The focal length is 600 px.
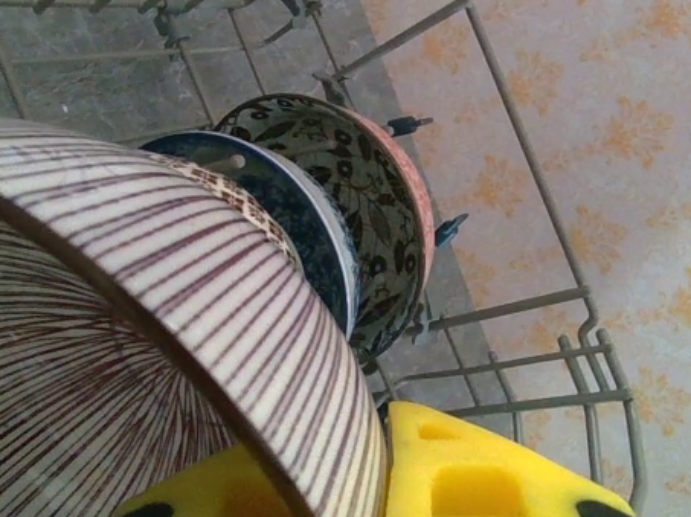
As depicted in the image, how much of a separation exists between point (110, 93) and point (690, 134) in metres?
0.40

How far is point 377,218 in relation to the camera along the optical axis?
209 mm

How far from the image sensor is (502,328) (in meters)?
0.56

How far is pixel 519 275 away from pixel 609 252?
3.26 inches

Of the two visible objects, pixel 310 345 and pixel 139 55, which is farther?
pixel 139 55

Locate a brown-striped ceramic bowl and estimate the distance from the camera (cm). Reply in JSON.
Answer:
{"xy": [58, 356], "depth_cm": 12.6}

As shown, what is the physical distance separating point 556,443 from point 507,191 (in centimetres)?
23.4

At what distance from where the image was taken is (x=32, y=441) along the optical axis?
0.421 ft

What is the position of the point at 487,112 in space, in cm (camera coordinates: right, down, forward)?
(12.8, -13.2, 52.3)

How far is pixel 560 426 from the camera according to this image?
543mm

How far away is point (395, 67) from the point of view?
570 mm

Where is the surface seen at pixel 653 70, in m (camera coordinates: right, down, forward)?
(0.236, -0.143, 0.435)

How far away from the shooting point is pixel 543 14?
474mm

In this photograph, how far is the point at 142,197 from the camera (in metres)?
0.06

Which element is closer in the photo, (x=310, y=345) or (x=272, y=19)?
(x=310, y=345)

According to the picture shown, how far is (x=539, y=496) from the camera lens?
6.6 cm

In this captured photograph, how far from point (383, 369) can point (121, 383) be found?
281 millimetres

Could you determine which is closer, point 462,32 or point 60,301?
point 60,301
